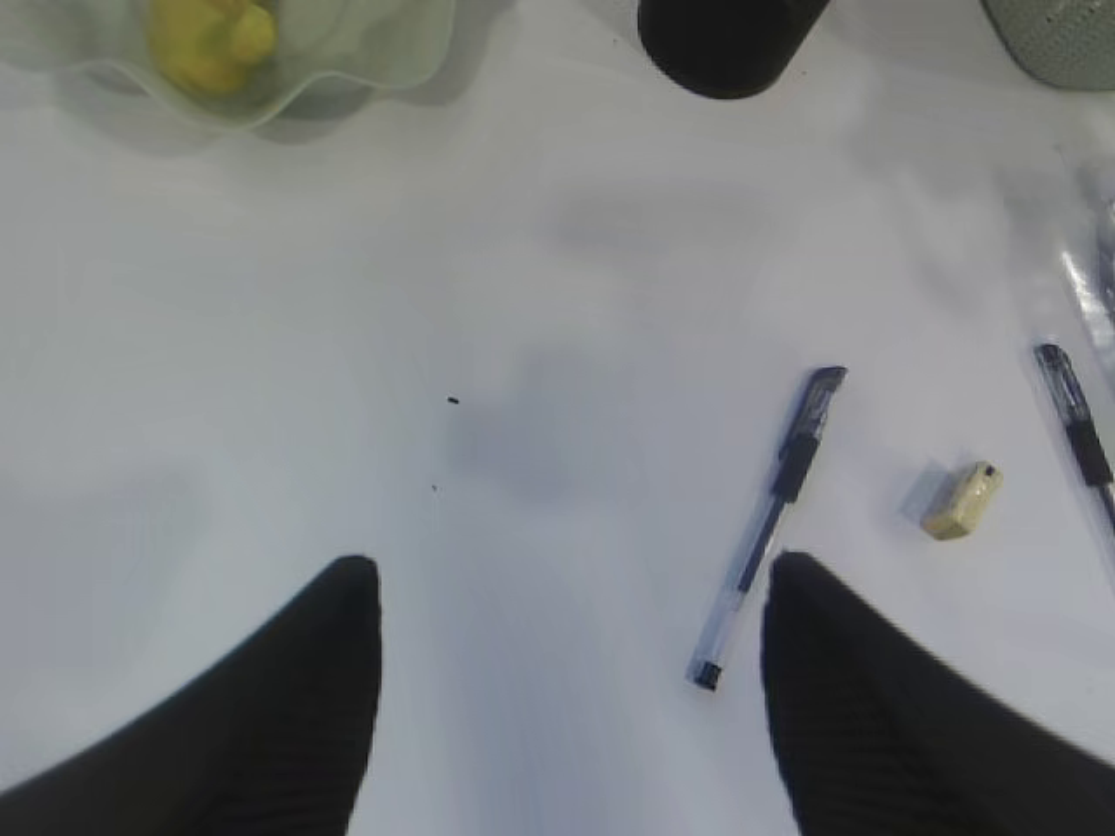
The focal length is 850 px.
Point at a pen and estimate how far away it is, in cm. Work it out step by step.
Pixel: (765, 525)
Opposite edges: (699, 687), (830, 366)
Size in the image = √((830 - 699)² + (687 - 366)²) = 347 px
Real size ≈ 14.7 cm
Distance = focal length · real size / size in the image = 850 · 14.7 / 347 = 36.0 cm
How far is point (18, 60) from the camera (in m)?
0.326
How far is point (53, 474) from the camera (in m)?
0.302
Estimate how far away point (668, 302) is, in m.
0.374
